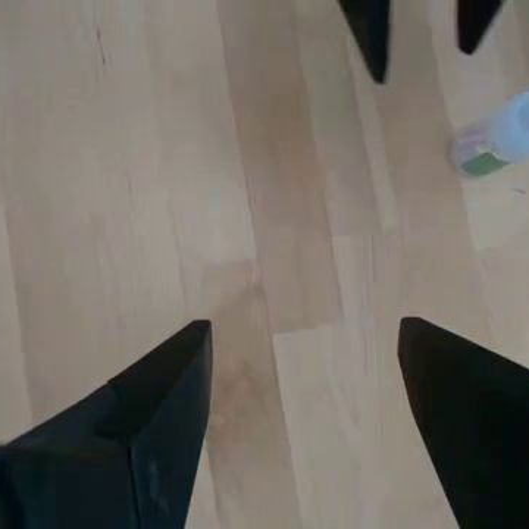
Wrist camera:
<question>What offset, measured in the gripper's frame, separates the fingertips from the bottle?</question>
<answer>Right 12.3 cm, up 3.2 cm and forward 17.7 cm.</answer>
